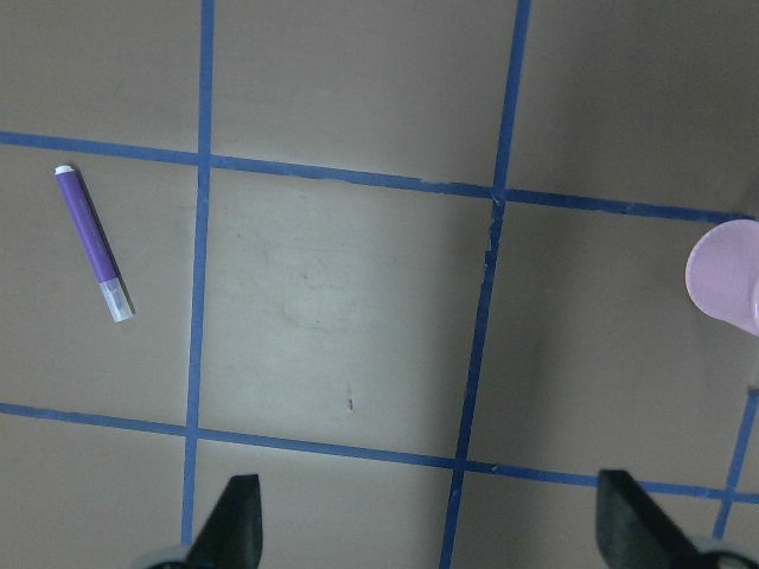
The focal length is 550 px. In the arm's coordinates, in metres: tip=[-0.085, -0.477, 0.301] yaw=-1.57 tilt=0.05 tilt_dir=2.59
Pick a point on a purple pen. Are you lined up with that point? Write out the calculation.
Purple pen: at (67, 178)
Spot straight below the gripper: (409, 298)
Offset right in the picture ≈ -0.274 m
Offset up in the picture ≈ 0.106 m
Picture right, in the arm's axes = (cos(yaw), sin(yaw)) = (cos(-1.57), sin(-1.57)) = (0.001, -1.000)
Picture up, in the arm's axes = (-sin(yaw), cos(yaw)) = (1.000, 0.001)
Move = offset right * picture right + offset up * picture up = -0.274 * (0.001, -1.000) + 0.106 * (1.000, 0.001) = (0.106, 0.274) m
New position = tip + move = (-0.085, -0.477) + (0.106, 0.274) = (0.021, -0.203) m
Distance to move = sqrt(0.106^2 + 0.274^2) = 0.294 m
Lined up (within 0.02 m)? 0.294 >= 0.02, so no
